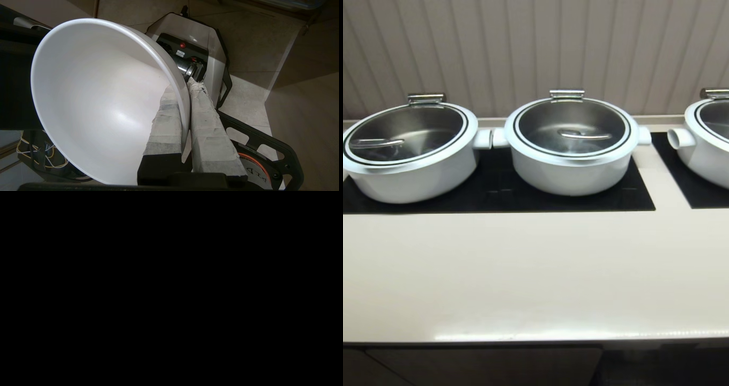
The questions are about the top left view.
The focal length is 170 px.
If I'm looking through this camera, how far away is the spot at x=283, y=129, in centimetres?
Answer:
It's 53.0 cm away.
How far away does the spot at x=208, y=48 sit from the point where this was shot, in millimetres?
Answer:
Estimated at 758 mm.
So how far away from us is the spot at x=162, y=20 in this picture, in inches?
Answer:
31.1 in from the camera.
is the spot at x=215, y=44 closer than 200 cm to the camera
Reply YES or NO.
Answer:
YES
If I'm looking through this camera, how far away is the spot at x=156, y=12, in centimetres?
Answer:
The spot at x=156, y=12 sits about 91.8 cm away.
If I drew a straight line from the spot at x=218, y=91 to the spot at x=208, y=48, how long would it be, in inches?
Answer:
Just about 8.2 in.
